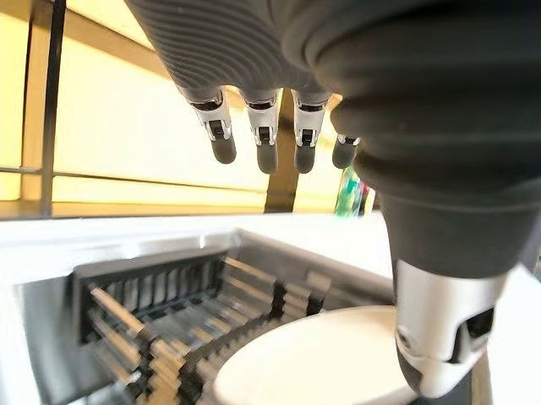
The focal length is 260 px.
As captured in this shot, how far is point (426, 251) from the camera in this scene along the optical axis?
0.220 feet

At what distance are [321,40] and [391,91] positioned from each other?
0.02 m

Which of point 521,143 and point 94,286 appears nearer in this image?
point 521,143

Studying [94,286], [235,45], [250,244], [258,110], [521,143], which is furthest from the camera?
[250,244]

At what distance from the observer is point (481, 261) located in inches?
2.45

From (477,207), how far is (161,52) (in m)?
0.09

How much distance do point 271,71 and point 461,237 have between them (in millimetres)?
70

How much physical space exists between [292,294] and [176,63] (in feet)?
1.36

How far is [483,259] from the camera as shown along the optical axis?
62 mm

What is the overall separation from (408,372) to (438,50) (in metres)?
0.09

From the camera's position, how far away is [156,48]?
0.08 m

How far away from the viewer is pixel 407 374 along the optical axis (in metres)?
0.09

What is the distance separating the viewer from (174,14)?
0.206 ft

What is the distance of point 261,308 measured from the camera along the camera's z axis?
457 millimetres

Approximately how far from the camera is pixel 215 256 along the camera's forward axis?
0.49 m

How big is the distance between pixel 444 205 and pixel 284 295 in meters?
0.42

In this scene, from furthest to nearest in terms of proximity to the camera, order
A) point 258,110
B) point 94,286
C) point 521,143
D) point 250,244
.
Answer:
point 250,244
point 94,286
point 258,110
point 521,143

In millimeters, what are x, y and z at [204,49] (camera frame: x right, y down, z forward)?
(-20, -46, 73)

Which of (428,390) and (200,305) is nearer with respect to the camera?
(428,390)

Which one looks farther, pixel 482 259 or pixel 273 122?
pixel 273 122

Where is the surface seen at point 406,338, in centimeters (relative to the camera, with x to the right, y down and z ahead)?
(4.0, 3.8, 8.3)

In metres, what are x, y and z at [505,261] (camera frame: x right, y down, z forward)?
(0.053, 0.010, 0.062)

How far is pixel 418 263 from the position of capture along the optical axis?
2.78 inches
